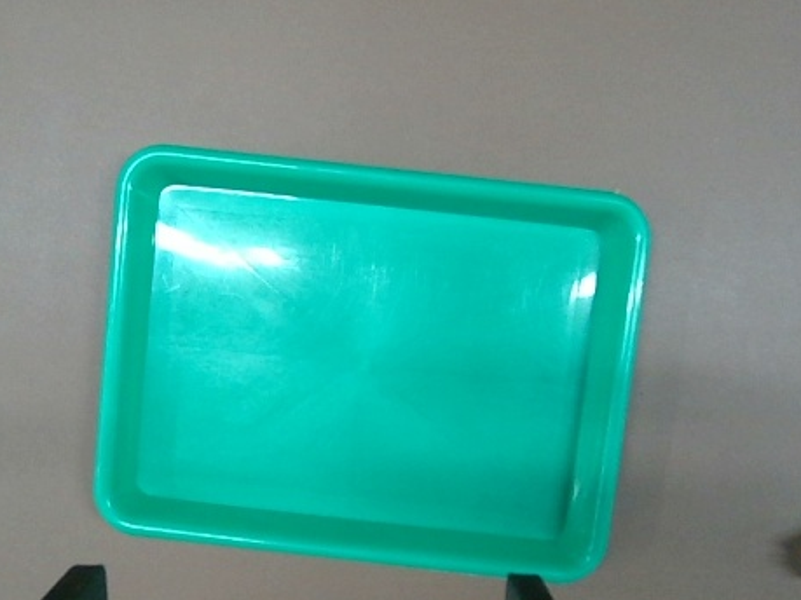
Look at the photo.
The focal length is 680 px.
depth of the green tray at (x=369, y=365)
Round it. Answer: That's 18 inches.
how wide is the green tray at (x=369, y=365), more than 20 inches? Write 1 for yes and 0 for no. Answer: 0
